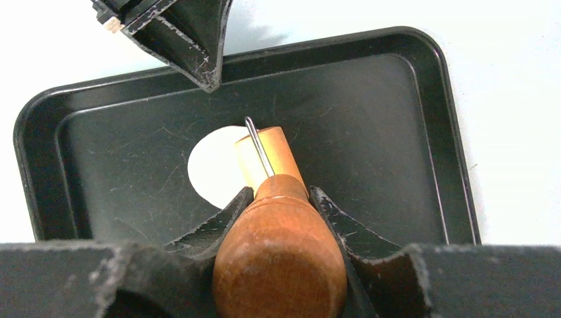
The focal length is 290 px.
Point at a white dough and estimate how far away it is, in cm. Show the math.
Pixel: (213, 168)
Opposite edges: (215, 205), (219, 128)
Size in pixels = sqrt((219 - 215)^2 + (205 - 128)^2) = 77 px
True size ≈ 6.3 cm
Depth = focal length * true size / size in pixels = 290 * 6.3 / 77 = 23.7 cm
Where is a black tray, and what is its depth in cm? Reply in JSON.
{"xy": [353, 92], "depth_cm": 25.1}
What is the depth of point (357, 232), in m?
0.084
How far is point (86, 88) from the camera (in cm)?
21.6
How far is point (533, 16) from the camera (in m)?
0.265
